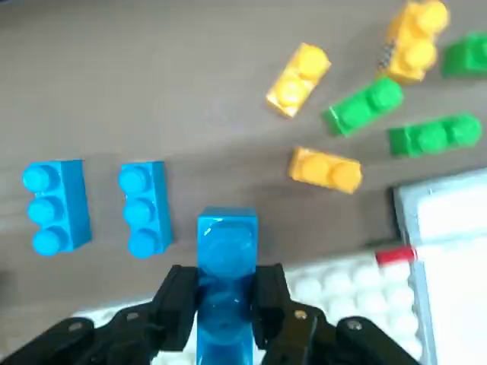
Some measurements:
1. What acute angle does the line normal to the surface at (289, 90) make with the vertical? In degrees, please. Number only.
4
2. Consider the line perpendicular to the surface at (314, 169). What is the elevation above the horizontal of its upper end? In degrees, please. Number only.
80
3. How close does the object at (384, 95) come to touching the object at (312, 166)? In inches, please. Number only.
0.8
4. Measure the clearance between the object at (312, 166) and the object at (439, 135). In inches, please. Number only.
2.1
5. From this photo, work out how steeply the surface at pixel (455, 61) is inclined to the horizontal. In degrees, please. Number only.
88
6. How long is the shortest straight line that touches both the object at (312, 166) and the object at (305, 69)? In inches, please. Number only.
1.2
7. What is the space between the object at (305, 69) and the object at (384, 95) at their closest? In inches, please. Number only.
1.0
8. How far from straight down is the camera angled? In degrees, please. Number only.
7
